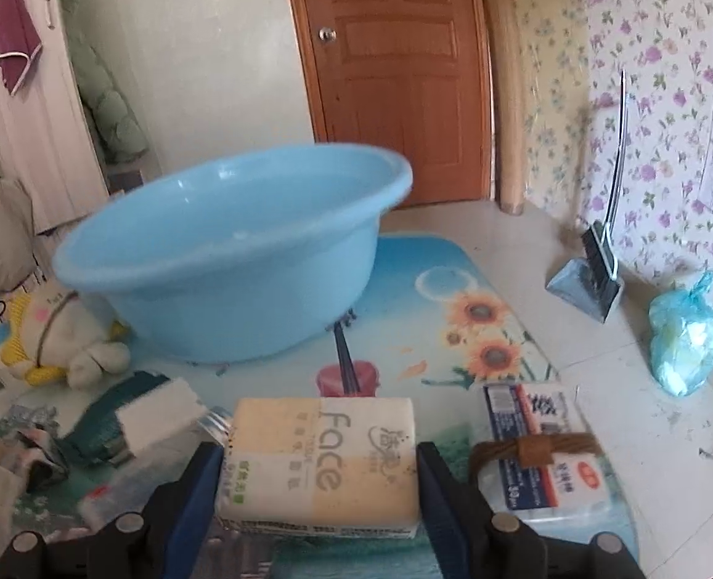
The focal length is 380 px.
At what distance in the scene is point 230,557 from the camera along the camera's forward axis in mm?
121

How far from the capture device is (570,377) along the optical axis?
35.19 inches

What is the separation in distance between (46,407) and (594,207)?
1.68m

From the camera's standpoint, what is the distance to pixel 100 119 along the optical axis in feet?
3.19

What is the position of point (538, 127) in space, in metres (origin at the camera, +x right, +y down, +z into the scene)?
(0.844, -0.771, 1.495)

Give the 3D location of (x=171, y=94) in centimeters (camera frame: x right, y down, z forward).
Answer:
(-73.2, -85.1, 129.4)

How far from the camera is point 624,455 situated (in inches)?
26.19

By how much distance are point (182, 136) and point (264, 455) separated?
1.65 metres

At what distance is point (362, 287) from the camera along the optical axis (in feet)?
0.82

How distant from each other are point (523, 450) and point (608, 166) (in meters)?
1.48

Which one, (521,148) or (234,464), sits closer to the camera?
(234,464)

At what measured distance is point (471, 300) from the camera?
10.55 inches

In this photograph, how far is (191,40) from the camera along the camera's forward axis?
1.20 metres

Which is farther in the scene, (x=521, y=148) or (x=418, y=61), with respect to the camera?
(x=521, y=148)

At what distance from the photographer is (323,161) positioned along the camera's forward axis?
0.33 m

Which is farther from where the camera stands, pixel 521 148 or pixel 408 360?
pixel 521 148

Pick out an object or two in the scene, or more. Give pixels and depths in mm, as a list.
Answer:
- big light-blue plastic basin (230, 266): 148 mm
- metal cap (216, 424): 172 mm

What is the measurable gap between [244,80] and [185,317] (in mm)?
1529
